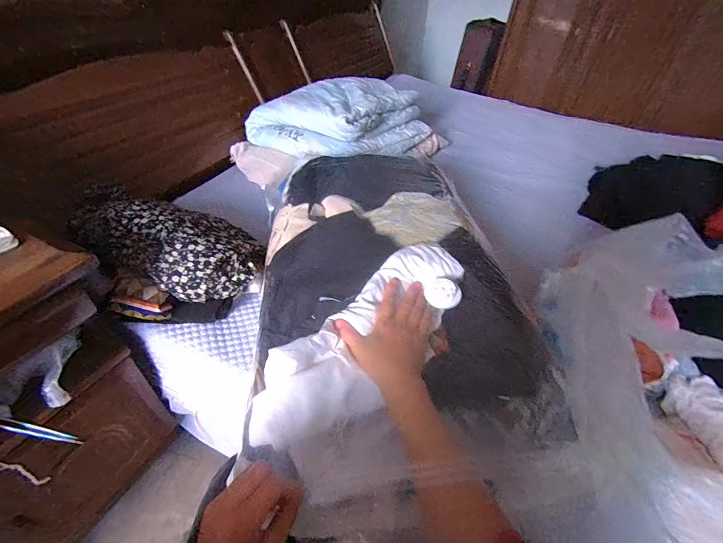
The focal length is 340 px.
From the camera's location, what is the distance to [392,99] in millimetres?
1039

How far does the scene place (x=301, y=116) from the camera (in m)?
0.921

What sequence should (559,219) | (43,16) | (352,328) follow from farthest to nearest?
(559,219), (43,16), (352,328)

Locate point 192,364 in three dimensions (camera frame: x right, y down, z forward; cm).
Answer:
(-49.1, 26.9, 97.9)

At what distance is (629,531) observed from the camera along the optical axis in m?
0.422

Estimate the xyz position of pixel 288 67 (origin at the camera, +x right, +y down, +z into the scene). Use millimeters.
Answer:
(-270, -753, 1243)

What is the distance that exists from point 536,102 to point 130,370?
2363 millimetres

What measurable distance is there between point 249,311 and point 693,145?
1581mm

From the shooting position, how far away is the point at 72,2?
2.395 ft

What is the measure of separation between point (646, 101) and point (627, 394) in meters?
1.957

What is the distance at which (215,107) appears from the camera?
104.0 cm

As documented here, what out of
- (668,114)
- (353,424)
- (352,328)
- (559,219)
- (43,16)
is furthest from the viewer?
(668,114)

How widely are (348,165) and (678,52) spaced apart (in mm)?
1852

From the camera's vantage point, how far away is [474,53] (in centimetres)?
214.3

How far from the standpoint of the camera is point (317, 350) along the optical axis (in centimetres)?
47.1

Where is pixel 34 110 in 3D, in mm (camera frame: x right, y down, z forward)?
(-643, -316, 661)

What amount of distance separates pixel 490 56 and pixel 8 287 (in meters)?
2.452

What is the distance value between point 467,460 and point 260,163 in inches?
34.40

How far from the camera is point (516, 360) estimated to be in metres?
0.455

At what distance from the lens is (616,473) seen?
1.414ft

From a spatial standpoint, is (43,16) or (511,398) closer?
(511,398)

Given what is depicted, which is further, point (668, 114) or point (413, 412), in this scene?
point (668, 114)

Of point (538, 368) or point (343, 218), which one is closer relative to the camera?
point (538, 368)
